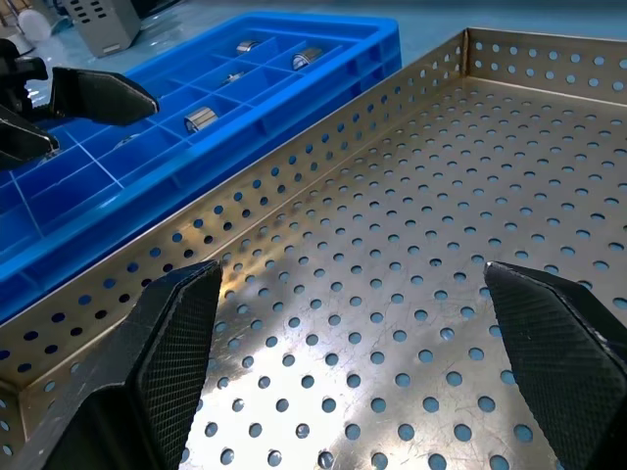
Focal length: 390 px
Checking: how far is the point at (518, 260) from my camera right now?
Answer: approximately 19.0 centimeters
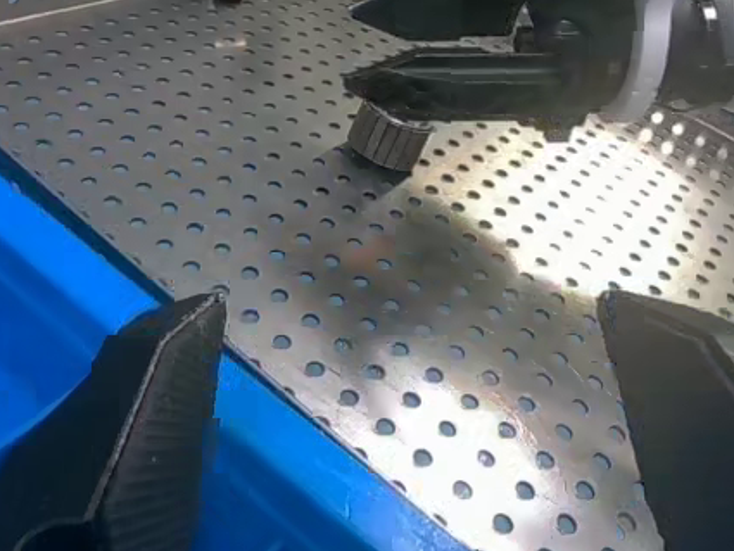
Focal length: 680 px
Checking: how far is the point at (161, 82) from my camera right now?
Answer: approximately 32.1 centimeters
